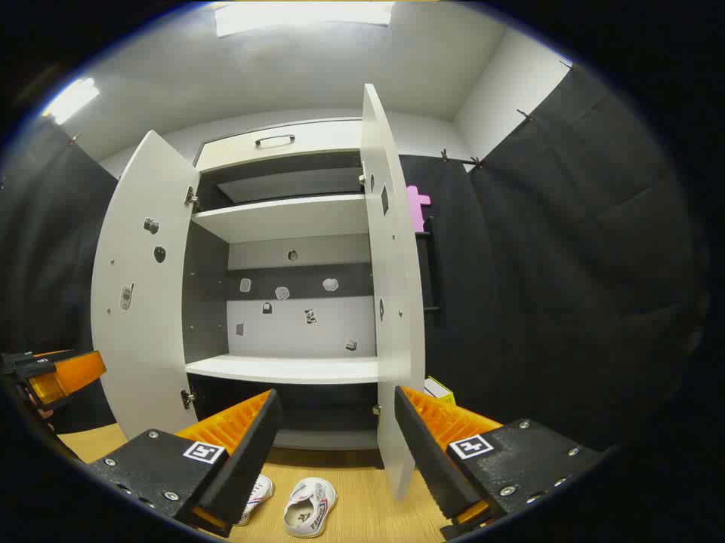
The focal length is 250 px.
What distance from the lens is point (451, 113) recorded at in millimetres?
1685

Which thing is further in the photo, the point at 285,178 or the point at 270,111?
the point at 270,111

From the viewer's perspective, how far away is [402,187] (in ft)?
0.892

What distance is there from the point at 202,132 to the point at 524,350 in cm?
285.9

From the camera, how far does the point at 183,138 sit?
147.8 centimetres

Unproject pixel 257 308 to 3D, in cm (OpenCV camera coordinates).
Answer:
(-35.5, 14.2, 75.8)

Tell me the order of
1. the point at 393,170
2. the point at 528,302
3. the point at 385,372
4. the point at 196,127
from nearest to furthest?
the point at 393,170 < the point at 385,372 < the point at 528,302 < the point at 196,127

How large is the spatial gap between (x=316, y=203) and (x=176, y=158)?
398 millimetres

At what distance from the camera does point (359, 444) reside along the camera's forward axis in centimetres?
40.4

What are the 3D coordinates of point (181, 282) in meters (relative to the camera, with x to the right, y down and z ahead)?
(-0.437, 0.028, 0.470)

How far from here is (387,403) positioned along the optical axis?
1.108 feet

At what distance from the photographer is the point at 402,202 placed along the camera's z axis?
26.6cm

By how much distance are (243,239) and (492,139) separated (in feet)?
5.701

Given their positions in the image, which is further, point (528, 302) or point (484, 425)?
point (528, 302)

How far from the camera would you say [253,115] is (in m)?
1.618

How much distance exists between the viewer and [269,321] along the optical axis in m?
0.753

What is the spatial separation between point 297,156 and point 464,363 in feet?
3.254

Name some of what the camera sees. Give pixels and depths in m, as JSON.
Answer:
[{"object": "cabinet", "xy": [286, 368], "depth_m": 0.537}]
